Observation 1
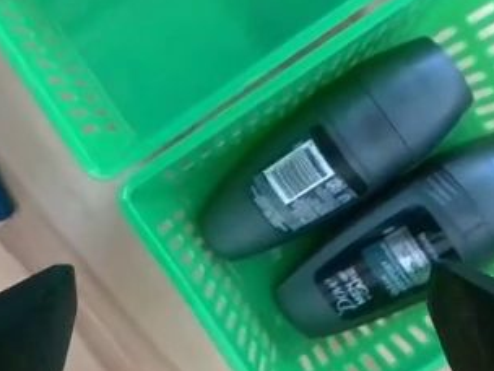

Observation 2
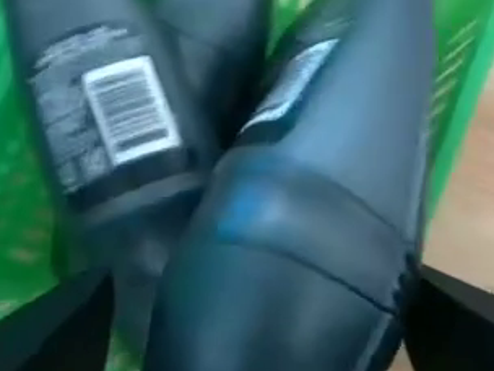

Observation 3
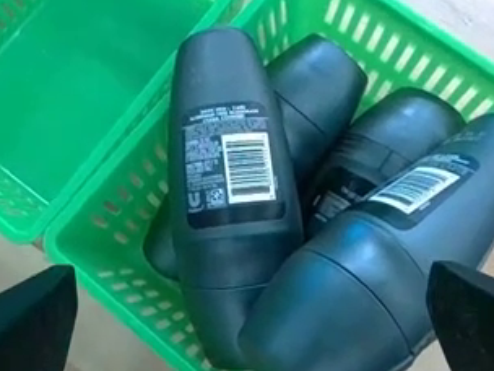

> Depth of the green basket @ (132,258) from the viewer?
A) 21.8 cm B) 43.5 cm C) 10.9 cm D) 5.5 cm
A
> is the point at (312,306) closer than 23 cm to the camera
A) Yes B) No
A
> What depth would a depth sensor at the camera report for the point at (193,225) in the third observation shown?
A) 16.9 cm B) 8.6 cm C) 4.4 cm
A
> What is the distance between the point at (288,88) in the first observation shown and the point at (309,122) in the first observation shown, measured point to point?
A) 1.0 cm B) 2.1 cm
B
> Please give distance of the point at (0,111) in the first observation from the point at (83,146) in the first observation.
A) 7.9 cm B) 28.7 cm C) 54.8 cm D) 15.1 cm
A
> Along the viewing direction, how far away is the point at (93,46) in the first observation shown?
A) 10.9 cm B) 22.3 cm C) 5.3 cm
B
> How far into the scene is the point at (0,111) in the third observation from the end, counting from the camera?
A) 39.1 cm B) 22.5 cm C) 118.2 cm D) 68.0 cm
B
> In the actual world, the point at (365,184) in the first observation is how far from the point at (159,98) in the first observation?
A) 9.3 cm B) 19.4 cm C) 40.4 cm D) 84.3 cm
A
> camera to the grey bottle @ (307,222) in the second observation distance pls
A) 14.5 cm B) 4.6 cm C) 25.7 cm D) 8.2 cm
D
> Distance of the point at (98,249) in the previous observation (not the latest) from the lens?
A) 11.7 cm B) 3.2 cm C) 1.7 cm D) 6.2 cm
A
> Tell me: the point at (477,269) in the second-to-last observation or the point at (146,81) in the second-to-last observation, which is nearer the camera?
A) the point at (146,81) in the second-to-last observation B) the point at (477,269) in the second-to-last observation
A
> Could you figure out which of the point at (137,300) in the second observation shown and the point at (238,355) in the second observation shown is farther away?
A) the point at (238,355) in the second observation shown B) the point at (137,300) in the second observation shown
B
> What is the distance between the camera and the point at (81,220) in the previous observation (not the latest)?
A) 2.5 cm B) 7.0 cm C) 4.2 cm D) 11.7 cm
D
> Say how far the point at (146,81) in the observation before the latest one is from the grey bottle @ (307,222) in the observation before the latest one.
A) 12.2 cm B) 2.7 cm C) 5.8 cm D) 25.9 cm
C
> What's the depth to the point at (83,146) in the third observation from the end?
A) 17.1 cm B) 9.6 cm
A
